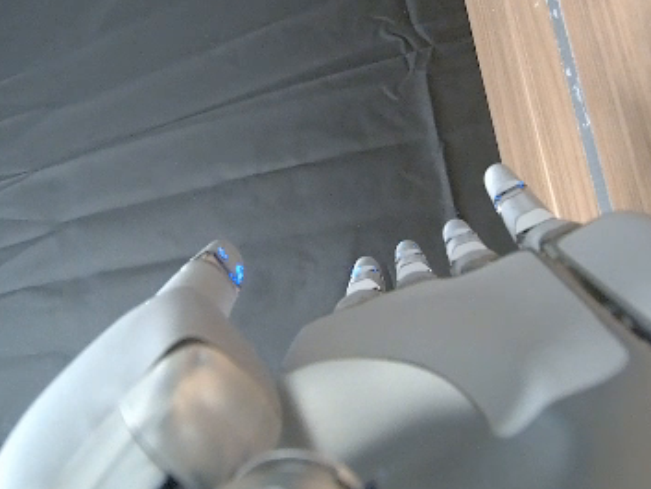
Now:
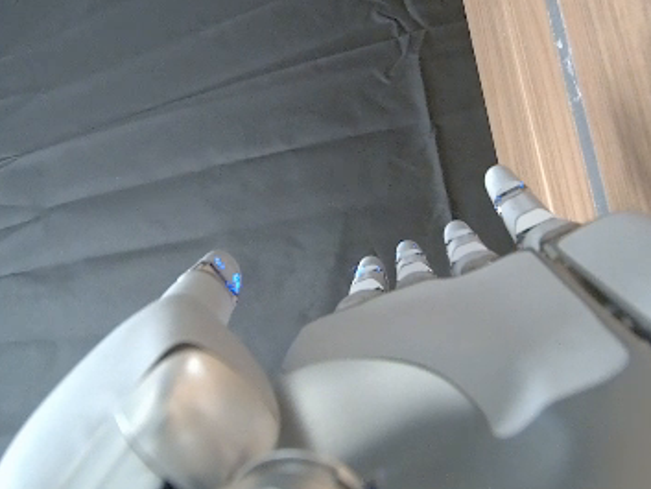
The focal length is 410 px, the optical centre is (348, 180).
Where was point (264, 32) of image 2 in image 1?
[274, 49]
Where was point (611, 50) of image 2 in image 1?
[620, 83]
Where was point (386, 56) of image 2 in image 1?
[394, 72]
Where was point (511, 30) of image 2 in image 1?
[519, 52]
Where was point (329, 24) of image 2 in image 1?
[338, 42]
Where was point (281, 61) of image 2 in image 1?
[291, 78]
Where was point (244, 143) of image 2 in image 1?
[255, 158]
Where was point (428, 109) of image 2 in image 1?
[436, 125]
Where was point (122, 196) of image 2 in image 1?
[136, 211]
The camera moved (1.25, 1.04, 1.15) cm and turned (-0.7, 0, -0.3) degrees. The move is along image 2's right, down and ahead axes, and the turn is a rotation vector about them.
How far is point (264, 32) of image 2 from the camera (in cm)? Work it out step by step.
Same point in image 1: (274, 49)
Lens distortion: small, but non-square pixels can throw off triangulation
Estimated depth ≈ 56.4 cm
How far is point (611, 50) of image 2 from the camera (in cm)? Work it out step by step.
Same point in image 1: (620, 83)
Lens distortion: small, but non-square pixels can throw off triangulation
Estimated depth ≈ 19.9 cm
